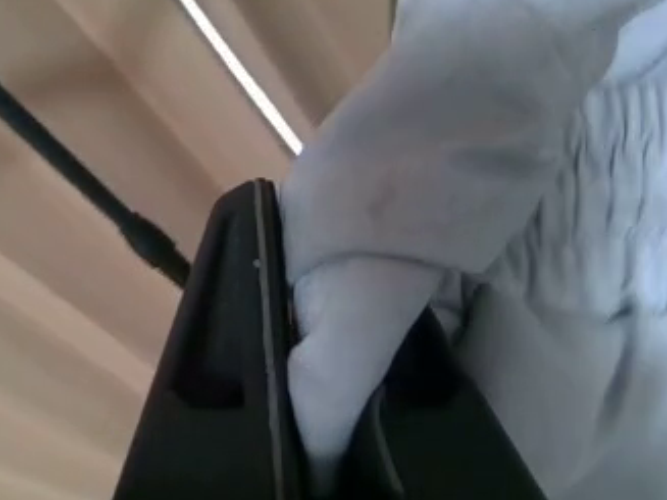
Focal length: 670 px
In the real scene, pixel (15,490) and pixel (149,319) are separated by 0.446 metres, point to point.
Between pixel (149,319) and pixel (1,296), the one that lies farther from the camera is pixel (149,319).
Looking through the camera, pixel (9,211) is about 0.716 metres away.
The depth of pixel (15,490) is 1.082 metres.
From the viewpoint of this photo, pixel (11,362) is 0.884 metres away.
